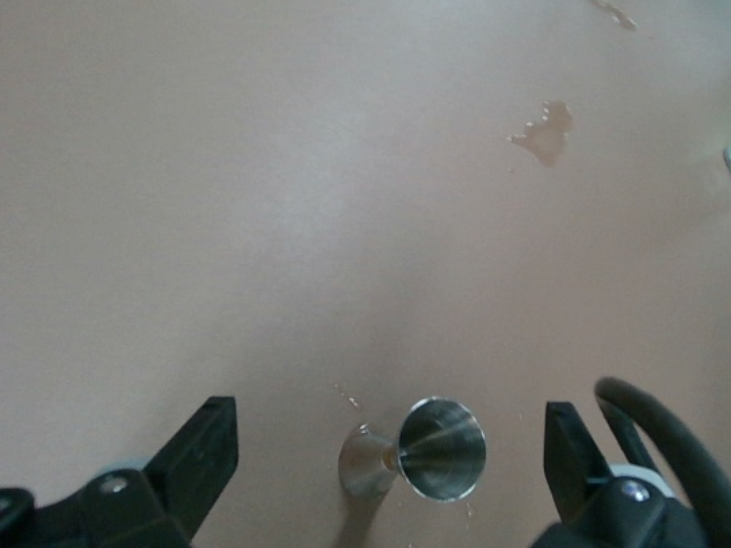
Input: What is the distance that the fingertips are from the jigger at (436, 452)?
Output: Approx. 120 mm.
